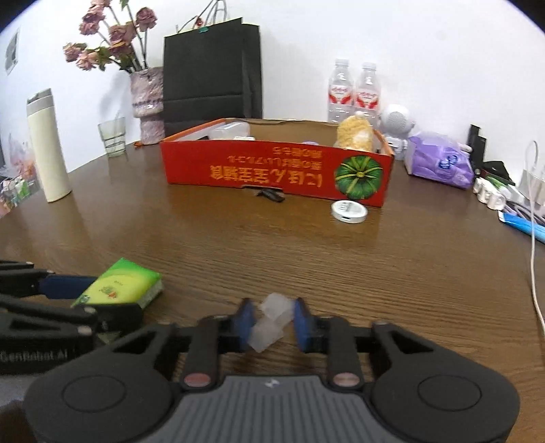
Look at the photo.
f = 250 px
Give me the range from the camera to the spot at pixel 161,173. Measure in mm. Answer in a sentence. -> It's 422 mm away.
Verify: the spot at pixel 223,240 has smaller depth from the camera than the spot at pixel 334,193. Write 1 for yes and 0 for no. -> 1
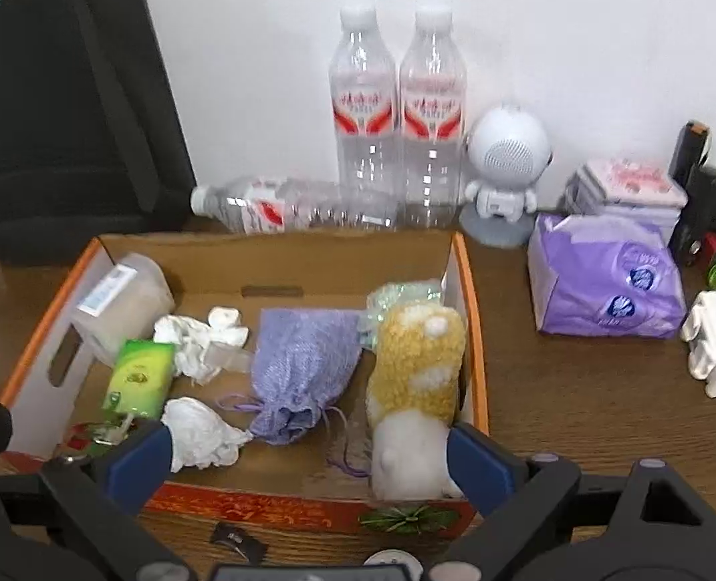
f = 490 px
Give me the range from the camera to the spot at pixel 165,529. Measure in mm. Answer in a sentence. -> It's 294 mm away.
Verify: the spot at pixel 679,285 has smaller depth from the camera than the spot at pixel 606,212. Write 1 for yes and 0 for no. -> 1
